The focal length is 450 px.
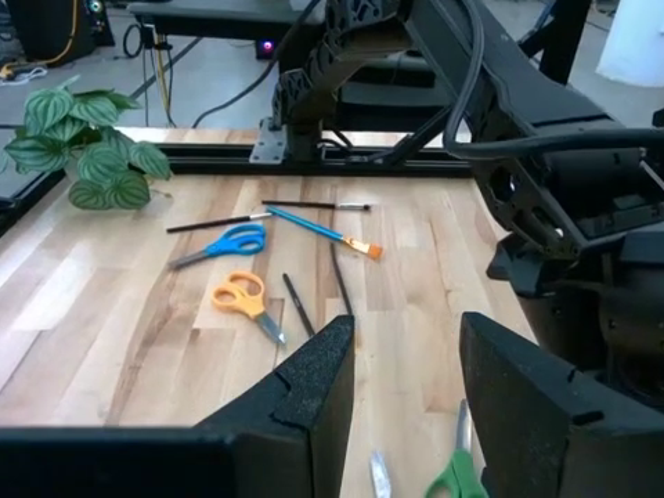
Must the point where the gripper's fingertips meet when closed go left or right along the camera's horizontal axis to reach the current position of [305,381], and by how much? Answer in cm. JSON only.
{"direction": "left", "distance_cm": 2.3}

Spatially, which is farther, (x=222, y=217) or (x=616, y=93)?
(x=616, y=93)

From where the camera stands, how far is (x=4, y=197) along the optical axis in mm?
601

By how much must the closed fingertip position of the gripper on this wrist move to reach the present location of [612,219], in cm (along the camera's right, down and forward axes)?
(10.9, -3.4, 8.6)

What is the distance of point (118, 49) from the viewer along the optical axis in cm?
429.6

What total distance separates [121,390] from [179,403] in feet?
0.18

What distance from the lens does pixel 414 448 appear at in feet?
1.14

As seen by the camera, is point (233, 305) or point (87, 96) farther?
point (87, 96)

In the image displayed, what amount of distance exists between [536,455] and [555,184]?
0.17m

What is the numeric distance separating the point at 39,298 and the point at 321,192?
1.207 ft

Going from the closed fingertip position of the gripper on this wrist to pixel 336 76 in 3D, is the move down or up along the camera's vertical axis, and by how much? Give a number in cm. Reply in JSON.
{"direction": "up", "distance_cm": 21.5}

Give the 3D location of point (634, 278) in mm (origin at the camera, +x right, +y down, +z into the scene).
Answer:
(129, 13, 181)

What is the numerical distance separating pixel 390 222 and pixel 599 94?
145.02 inches

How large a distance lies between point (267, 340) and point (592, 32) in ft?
19.16

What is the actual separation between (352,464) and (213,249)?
1.011 feet

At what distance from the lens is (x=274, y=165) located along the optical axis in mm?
702

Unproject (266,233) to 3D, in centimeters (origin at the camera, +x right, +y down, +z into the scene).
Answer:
(-8.3, -2.0, 58.6)

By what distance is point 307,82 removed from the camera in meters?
0.56

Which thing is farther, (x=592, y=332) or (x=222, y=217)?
(x=222, y=217)

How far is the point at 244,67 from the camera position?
4035 millimetres

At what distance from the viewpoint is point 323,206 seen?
637 mm

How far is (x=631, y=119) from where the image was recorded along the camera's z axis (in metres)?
3.02

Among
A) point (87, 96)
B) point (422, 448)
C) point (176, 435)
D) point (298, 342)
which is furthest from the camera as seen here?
point (87, 96)

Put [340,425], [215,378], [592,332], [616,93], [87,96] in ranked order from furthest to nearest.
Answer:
[616,93]
[87,96]
[215,378]
[592,332]
[340,425]

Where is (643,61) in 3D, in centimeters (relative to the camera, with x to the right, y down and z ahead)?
(254.8, -153.5, 345.3)

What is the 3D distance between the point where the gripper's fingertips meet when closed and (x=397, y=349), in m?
0.33

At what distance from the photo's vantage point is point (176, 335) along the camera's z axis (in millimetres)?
447
